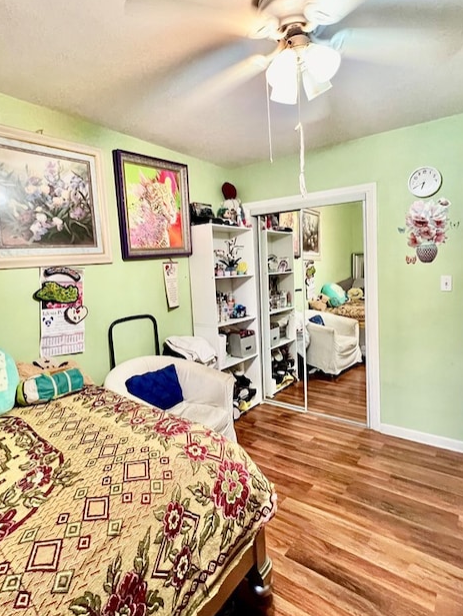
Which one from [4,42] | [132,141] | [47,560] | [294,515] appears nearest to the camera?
[47,560]

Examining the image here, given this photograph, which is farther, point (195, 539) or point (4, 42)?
point (4, 42)

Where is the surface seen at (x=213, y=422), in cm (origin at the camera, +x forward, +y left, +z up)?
(214, 11, -71)

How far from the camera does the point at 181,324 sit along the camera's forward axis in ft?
9.64

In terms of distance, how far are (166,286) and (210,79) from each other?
157 centimetres

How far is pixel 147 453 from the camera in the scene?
1292 mm

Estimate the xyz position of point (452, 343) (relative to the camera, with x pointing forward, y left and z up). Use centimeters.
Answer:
(235, -161, -25)

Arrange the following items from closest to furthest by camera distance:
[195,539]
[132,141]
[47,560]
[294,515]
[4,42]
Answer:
[47,560] < [195,539] < [4,42] < [294,515] < [132,141]

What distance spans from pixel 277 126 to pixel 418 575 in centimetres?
263

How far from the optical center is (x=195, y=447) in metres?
1.34

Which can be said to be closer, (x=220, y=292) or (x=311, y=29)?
(x=311, y=29)

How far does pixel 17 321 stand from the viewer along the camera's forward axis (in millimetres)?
1933

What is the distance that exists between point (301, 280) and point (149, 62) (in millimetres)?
2176

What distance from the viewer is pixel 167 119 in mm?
2104

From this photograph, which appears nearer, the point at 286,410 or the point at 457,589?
the point at 457,589

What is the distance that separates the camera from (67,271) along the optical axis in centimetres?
212

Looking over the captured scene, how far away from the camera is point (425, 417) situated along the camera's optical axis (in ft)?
8.32

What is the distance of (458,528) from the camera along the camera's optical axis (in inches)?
69.5

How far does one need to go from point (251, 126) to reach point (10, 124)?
145 cm

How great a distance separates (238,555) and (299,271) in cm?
234

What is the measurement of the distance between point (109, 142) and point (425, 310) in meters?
2.61

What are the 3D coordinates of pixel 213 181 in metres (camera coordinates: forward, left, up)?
(3.13, 0.17, 1.25)

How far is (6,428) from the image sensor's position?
1.51 meters
